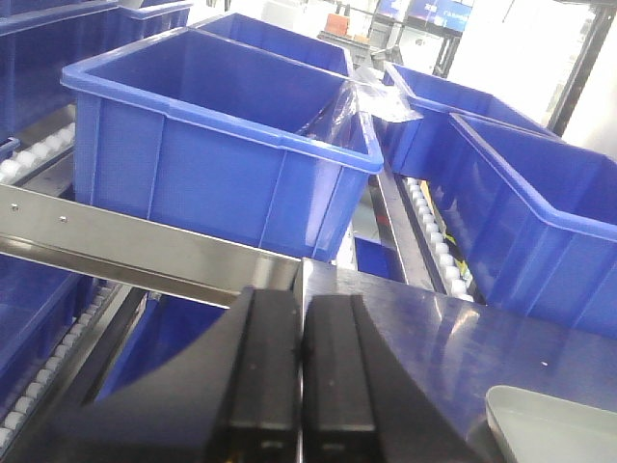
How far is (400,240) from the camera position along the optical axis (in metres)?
0.73

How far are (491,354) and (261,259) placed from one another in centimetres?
27.7

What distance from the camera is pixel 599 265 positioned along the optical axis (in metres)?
0.58

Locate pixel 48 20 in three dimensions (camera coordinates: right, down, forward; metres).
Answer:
(-0.343, -0.258, 0.656)

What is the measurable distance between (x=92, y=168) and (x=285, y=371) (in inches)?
20.72

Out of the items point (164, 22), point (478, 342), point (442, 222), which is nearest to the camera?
point (478, 342)

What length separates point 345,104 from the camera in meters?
0.73

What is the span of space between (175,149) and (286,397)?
1.579 feet

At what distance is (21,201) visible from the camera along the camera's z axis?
568 millimetres

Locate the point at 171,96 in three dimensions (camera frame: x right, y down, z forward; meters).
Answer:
(-0.223, -0.195, 0.829)

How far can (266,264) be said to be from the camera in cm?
59.7

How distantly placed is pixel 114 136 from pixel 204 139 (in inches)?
3.99

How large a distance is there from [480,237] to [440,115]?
0.32 m

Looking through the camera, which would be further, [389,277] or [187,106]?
[389,277]

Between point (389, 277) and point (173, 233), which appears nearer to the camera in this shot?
point (173, 233)

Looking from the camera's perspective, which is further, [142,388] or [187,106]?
[187,106]

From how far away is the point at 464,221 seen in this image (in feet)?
2.46

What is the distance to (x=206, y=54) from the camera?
86.1 cm

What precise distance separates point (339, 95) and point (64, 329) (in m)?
0.91

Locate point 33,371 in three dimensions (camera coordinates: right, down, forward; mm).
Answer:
(-589, 359, 1061)

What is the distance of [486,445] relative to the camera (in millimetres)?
359

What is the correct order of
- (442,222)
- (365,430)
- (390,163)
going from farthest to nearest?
1. (390,163)
2. (442,222)
3. (365,430)

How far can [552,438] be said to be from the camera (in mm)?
375
